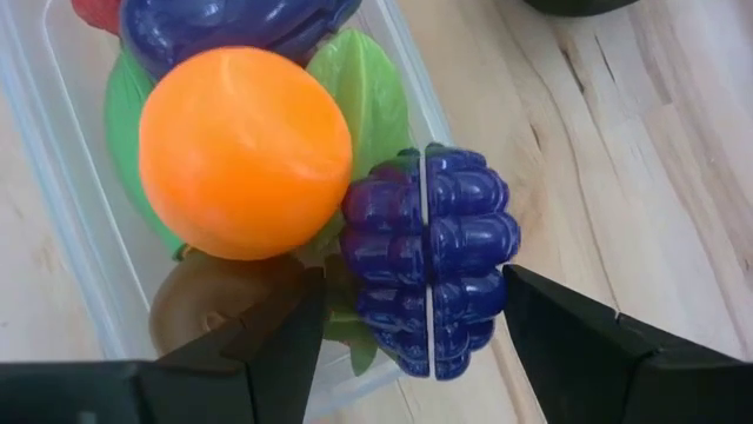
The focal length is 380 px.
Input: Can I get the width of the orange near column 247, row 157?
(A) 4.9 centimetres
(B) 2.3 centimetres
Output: (A) 4.9 centimetres
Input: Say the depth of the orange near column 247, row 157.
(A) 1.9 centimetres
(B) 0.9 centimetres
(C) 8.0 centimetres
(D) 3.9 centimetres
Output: (C) 8.0 centimetres
